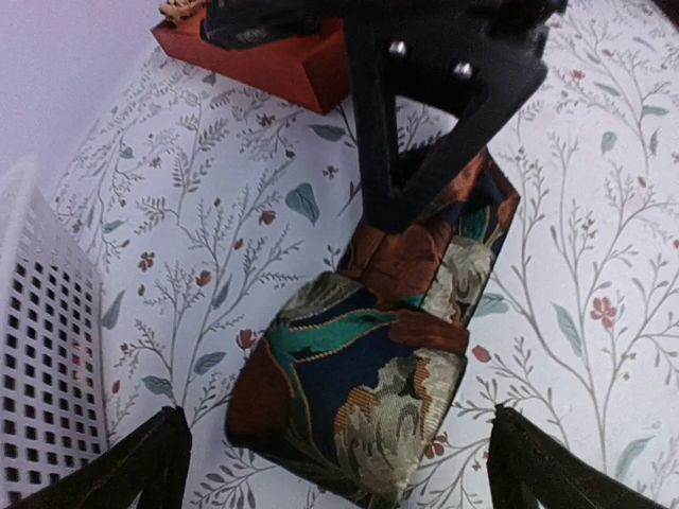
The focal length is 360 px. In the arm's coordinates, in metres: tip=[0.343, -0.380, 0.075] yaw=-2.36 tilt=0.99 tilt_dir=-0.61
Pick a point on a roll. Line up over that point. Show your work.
Roll: at (357, 387)
Spot straight below the gripper: (338, 432)
Error right in the image: about 0.005 m
Error up in the image: about 0.013 m
Image right, in the arm's axes = (cos(yaw), sin(yaw)) = (cos(-2.36), sin(-2.36)) = (-0.710, -0.704)
Image up, in the arm's axes = (-sin(yaw), cos(yaw)) = (0.704, -0.710)
Move = error right * image right + error up * image up = 0.005 * (-0.710, -0.704) + 0.013 * (0.704, -0.710) = (0.006, -0.013) m
New position = tip + move = (0.343, -0.380) + (0.006, -0.013) = (0.349, -0.393) m
Length of the move = sqrt(0.006^2 + (-0.013)^2) = 0.014 m
Lined up already (within 0.02 m)? 0.014 < 0.02, so yes
